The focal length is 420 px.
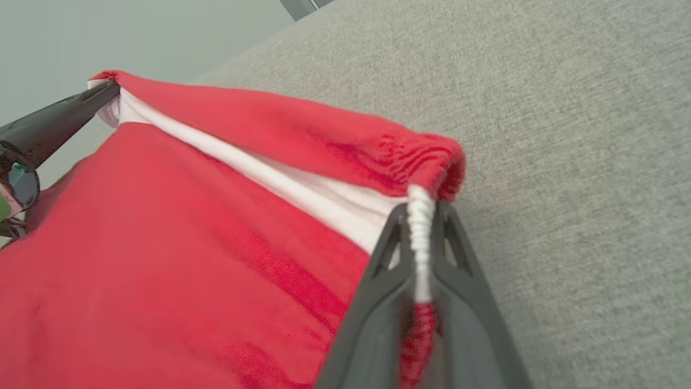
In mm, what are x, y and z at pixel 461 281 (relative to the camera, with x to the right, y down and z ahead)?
(21, 16, 75)

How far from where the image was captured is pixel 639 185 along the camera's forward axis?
0.327 ft

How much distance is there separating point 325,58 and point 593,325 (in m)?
0.198

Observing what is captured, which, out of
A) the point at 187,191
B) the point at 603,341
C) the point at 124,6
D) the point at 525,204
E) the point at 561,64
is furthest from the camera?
the point at 124,6

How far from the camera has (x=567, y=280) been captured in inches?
3.84

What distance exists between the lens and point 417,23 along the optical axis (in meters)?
0.210

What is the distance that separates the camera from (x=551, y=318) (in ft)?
0.312

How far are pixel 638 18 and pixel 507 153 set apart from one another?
0.071m

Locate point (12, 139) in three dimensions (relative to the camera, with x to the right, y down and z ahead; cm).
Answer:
(-21.2, -3.5, 29.4)

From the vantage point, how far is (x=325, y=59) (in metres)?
0.240

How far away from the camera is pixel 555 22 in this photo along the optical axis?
153 mm

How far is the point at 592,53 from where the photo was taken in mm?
133

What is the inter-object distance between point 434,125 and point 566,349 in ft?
0.297

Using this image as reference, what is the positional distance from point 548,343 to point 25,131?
1.100 ft

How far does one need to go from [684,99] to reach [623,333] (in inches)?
2.78

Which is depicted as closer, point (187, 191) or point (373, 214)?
point (373, 214)

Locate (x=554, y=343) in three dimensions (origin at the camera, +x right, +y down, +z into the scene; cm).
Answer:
(4.8, 3.5, 9.2)

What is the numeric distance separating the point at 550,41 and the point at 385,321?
13.1cm

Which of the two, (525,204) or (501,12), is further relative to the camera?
(501,12)

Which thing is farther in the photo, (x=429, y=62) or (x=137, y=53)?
(x=137, y=53)

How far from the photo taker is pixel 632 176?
102 mm

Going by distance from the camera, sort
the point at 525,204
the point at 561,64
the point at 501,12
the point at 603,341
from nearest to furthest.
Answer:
the point at 603,341, the point at 525,204, the point at 561,64, the point at 501,12

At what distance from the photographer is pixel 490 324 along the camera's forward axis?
0.216 feet
